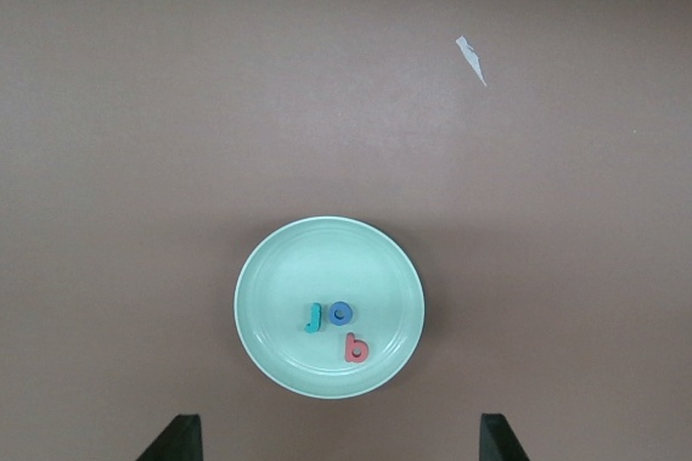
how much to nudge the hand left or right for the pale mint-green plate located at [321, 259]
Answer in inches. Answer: 1.7 inches to the left
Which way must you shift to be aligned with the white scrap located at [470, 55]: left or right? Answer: right
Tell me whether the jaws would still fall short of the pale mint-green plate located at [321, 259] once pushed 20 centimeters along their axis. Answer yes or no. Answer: yes
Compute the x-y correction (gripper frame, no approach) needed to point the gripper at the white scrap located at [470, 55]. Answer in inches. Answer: 4.2 inches to the right and 8.9 inches up
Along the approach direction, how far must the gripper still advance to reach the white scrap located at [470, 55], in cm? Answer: approx. 32.8 centimeters
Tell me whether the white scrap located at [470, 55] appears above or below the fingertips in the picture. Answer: above
